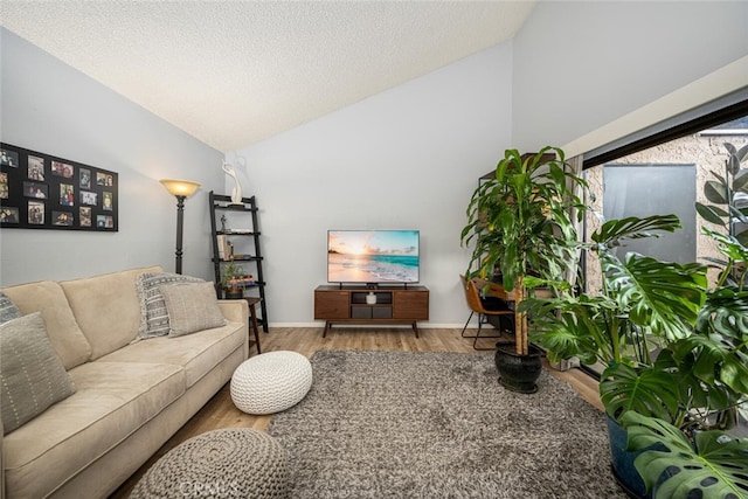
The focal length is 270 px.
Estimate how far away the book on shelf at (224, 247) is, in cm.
302.9
